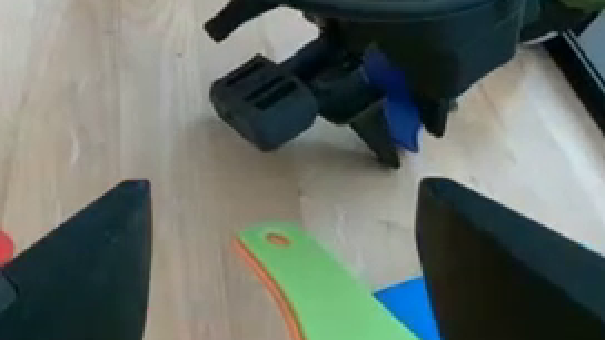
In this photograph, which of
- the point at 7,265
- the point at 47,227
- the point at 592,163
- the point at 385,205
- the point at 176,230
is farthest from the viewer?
the point at 592,163

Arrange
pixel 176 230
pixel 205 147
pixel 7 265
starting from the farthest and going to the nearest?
pixel 205 147
pixel 176 230
pixel 7 265

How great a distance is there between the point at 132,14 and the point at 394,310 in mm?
209

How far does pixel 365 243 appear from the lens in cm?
36.6

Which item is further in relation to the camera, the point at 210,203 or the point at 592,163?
the point at 592,163

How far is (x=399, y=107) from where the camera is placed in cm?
39.6

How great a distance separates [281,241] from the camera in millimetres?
273

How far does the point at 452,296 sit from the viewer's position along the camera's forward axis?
9.8 centimetres

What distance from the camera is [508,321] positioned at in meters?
0.085

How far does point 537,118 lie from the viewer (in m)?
0.550

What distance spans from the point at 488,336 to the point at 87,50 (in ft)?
0.996

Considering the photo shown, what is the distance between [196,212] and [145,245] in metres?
0.226

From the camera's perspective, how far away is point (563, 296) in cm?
7.4

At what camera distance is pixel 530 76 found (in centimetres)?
59.7

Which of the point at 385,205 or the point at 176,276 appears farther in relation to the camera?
the point at 385,205

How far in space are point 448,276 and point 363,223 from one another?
0.904ft

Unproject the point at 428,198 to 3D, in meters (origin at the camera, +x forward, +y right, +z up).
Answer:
(0.105, 0.017, -0.004)

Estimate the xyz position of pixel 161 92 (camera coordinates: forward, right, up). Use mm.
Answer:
(361, -72, 40)

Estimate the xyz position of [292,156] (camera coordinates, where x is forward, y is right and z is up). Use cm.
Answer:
(37.9, -0.6, 0.8)

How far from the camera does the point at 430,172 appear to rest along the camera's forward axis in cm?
43.4

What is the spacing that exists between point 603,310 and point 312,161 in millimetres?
317

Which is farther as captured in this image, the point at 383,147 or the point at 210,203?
the point at 383,147

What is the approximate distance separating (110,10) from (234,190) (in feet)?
0.424
